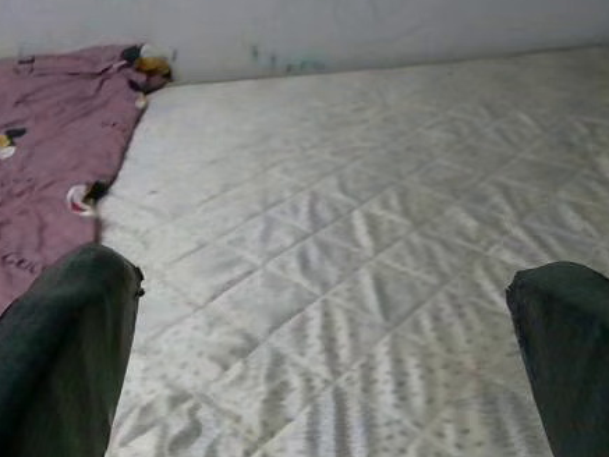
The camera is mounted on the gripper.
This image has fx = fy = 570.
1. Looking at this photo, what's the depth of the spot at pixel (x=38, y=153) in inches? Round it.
39 inches
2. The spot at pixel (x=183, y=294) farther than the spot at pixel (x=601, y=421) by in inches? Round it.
24 inches
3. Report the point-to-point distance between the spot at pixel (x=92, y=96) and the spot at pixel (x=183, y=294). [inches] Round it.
27 inches
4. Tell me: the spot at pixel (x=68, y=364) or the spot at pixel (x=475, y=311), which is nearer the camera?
the spot at pixel (x=68, y=364)
